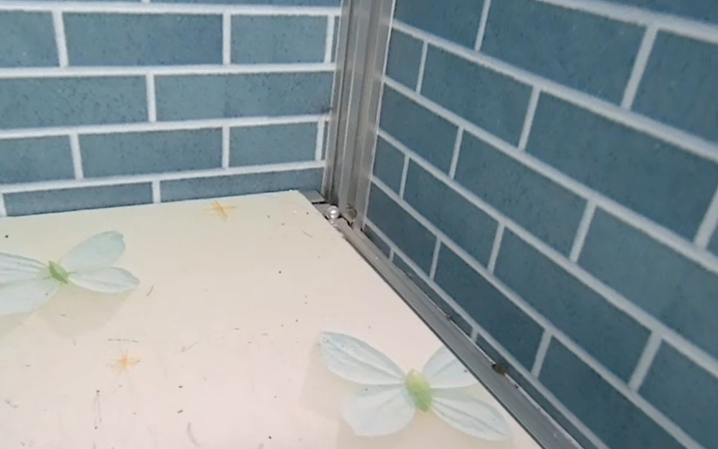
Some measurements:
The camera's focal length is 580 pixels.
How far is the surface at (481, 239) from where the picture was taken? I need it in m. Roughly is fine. 0.43 metres
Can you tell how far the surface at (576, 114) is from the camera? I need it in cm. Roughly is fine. 35 centimetres
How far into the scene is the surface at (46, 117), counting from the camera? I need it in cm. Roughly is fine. 44 centimetres
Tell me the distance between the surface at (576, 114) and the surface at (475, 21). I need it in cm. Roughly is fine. 11 centimetres
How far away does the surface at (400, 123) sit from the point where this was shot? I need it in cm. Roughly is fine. 51 centimetres
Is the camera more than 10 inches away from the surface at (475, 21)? Yes
